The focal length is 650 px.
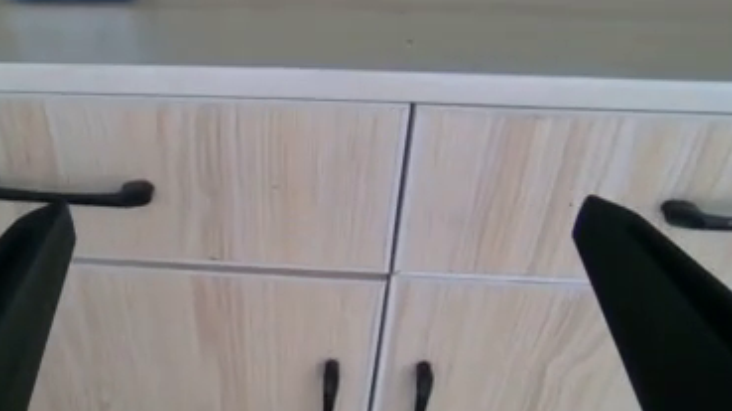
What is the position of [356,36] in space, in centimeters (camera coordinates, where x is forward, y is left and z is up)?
(42.4, 0.7, 10.7)

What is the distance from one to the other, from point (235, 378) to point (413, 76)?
0.271 meters

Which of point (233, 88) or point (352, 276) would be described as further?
point (352, 276)

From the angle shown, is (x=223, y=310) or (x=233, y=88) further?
(x=223, y=310)

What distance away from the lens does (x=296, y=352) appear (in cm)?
48.0

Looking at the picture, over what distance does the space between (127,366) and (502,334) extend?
285 mm

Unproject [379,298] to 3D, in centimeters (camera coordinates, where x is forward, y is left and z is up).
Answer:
(45.6, -0.9, -6.6)

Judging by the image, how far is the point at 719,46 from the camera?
44.6cm

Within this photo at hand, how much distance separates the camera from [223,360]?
0.482 m

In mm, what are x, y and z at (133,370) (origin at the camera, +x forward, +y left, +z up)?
(483, 181, -129)

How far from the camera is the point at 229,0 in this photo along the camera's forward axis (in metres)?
0.459

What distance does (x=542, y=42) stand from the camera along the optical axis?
434 mm

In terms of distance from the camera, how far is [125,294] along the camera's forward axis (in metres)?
0.440

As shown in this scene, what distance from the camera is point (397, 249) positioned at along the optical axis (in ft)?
1.431

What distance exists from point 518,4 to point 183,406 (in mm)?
401

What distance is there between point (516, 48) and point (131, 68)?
0.766ft

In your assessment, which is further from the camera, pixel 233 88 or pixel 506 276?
pixel 506 276

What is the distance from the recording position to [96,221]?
0.403m

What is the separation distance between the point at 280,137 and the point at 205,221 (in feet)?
0.257

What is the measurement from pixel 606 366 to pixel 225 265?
305 millimetres

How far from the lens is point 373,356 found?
48.6cm
